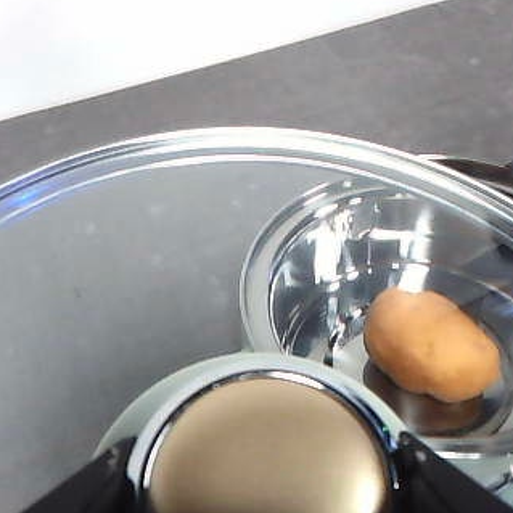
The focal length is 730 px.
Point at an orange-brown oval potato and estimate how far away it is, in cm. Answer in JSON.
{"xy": [435, 351], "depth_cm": 46.8}
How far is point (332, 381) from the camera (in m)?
0.115
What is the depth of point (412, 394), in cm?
49.0
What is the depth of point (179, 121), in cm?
79.9
